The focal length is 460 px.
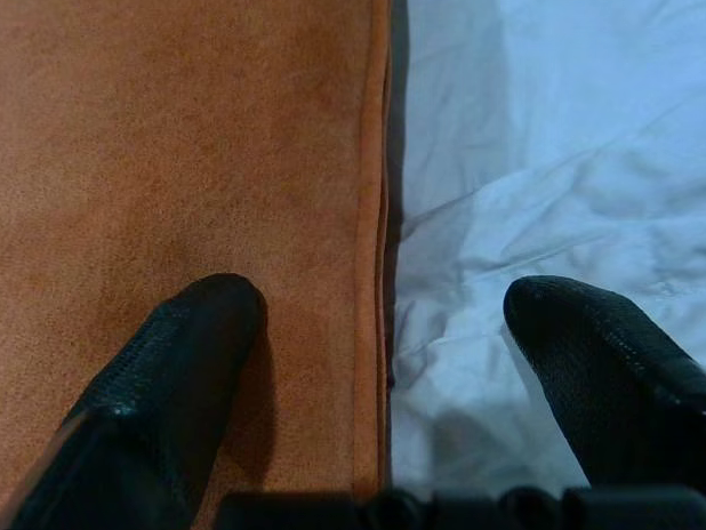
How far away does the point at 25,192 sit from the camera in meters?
0.119

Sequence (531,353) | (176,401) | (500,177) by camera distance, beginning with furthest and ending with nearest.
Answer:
(500,177) → (531,353) → (176,401)

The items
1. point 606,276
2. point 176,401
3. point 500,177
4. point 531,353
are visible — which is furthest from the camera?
point 500,177

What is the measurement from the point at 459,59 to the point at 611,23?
59 millimetres

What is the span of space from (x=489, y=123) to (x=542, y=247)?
0.064m

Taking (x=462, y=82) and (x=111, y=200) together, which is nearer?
(x=111, y=200)

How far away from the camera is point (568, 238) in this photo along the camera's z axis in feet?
0.464

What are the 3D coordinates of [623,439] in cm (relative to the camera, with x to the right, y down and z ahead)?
(4.0, 2.6, 6.9)

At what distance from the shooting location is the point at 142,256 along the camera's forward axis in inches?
4.39

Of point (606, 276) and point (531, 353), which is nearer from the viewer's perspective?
point (531, 353)

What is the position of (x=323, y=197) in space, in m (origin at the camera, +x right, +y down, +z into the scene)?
(-0.008, -0.019, 0.128)

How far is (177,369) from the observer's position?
6.7 centimetres

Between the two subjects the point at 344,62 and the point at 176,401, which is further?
the point at 344,62

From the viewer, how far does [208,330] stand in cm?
8.0

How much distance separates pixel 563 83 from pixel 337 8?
0.092m

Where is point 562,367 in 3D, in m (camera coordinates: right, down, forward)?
(0.039, 0.019, 0.085)

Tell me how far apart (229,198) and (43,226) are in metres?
0.046

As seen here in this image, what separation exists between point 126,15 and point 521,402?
0.532 ft

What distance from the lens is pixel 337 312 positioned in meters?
0.116

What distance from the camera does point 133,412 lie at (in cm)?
5.9

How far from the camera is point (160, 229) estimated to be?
11.5cm

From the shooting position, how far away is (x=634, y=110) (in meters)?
0.156

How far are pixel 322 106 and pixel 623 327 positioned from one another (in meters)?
0.101
